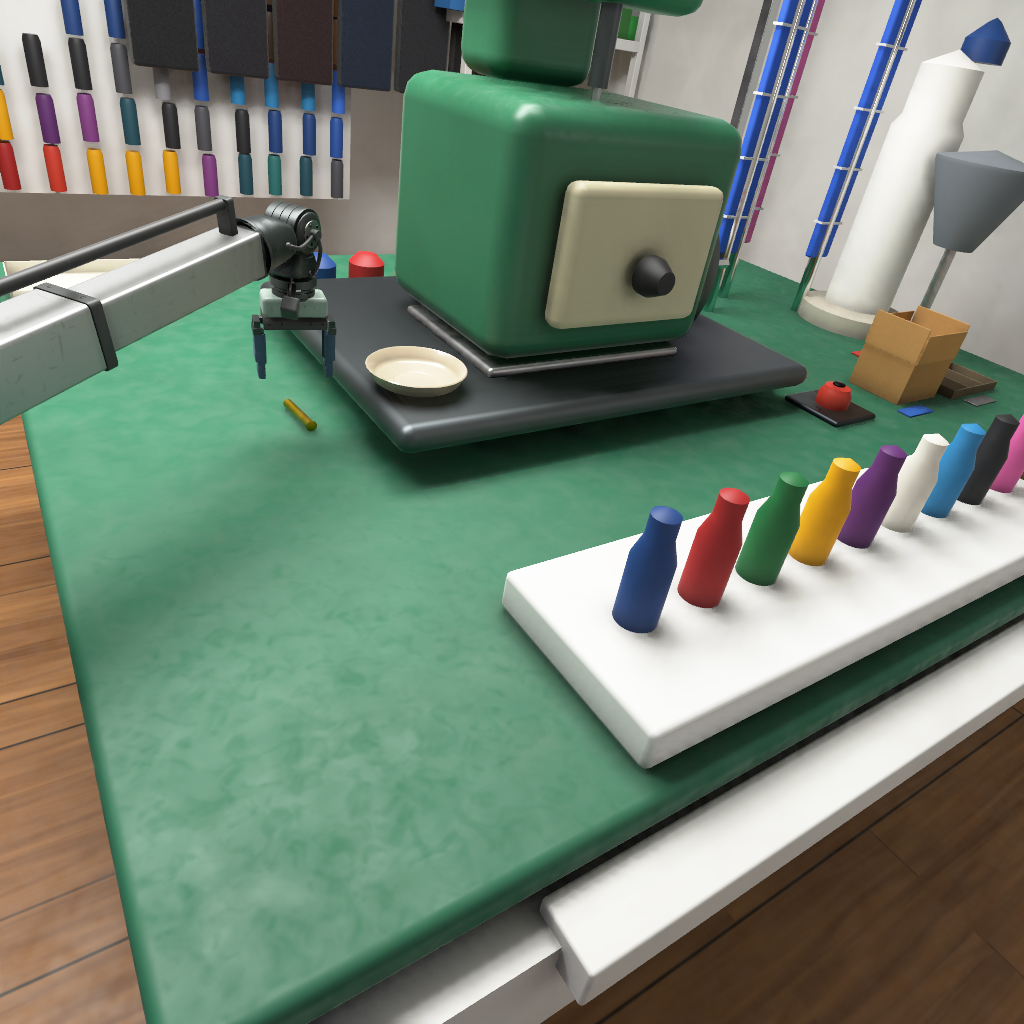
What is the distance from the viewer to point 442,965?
0.640 m

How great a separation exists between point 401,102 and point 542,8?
3.593m

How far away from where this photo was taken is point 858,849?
1631 mm

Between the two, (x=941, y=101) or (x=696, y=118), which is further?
(x=941, y=101)

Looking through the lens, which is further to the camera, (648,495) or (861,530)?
(648,495)

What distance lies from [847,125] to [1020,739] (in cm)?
260.4

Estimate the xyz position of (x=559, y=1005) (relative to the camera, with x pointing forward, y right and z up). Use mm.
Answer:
(768, 50, -519)

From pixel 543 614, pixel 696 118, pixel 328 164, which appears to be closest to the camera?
pixel 543 614

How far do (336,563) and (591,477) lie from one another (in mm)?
490

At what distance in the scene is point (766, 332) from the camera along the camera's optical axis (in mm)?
2109

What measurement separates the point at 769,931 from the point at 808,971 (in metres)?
0.090

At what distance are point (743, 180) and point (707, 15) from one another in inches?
91.95

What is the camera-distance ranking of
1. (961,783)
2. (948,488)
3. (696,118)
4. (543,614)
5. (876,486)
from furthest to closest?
1. (961,783)
2. (696,118)
3. (948,488)
4. (876,486)
5. (543,614)

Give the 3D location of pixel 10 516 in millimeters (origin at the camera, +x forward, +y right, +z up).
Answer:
(2164, -1486, -13)

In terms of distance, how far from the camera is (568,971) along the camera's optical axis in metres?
0.666

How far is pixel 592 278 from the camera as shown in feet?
4.069

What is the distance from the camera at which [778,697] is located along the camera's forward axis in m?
0.863

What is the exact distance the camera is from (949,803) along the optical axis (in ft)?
5.818

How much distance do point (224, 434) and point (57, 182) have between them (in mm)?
2777

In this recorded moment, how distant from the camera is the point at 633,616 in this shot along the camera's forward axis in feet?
2.777

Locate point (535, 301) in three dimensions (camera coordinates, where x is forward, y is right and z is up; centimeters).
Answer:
(126.4, 4.1, 36.4)

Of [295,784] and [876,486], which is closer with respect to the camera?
[295,784]

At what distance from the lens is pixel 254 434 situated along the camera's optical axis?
122.8 centimetres
